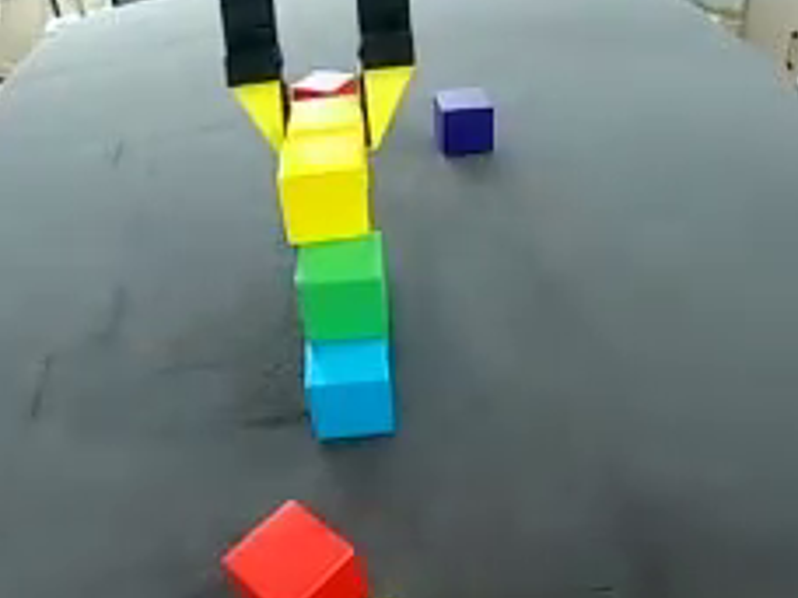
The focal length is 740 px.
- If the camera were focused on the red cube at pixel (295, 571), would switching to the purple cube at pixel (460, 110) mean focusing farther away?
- Yes.
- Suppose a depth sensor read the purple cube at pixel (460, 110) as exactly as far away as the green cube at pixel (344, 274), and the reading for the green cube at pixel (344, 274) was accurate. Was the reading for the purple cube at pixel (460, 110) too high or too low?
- Too low.
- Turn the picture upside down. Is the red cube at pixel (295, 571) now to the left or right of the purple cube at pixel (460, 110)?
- Right.
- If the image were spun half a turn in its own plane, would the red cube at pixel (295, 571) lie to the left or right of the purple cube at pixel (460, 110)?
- Right.
